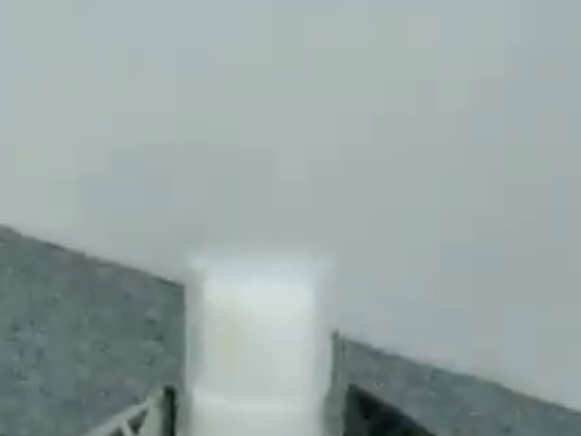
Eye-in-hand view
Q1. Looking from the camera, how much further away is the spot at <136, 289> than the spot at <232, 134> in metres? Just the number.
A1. 0.086

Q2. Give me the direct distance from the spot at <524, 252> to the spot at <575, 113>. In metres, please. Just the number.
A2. 0.097

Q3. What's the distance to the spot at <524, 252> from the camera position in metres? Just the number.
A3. 0.578

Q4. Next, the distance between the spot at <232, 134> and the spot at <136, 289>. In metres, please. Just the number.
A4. 0.146

